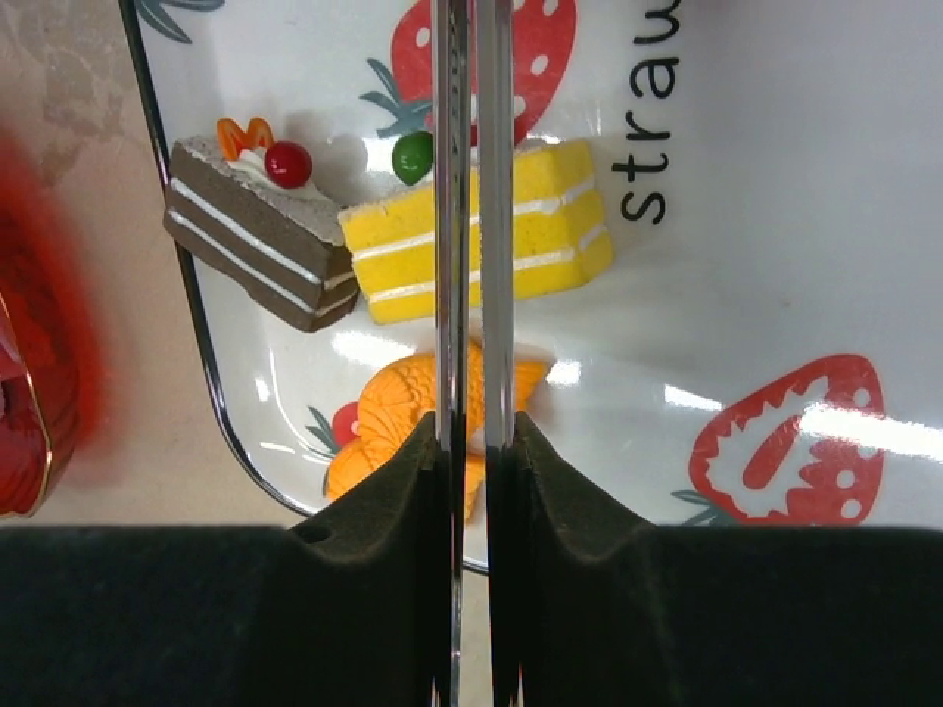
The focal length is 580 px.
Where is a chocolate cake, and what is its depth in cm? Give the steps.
Position in the image: (273, 236)
Edge pixels: (171, 158), (356, 297)
Apparent span = sqrt((356 - 171)**2 + (297 - 158)**2) = 231 px
True span ~ 6.9 cm
Depth = focal length * true span / apparent span = 580 * 6.9 / 231 = 17.3 cm
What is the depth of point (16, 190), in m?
0.265
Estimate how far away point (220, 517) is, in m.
0.297
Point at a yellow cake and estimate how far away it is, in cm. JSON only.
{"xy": [562, 236], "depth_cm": 13.2}
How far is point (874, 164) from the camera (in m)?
0.123
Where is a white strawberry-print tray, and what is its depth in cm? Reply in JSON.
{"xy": [747, 368], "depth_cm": 15.1}
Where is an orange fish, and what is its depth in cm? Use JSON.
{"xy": [398, 396], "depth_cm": 17.9}
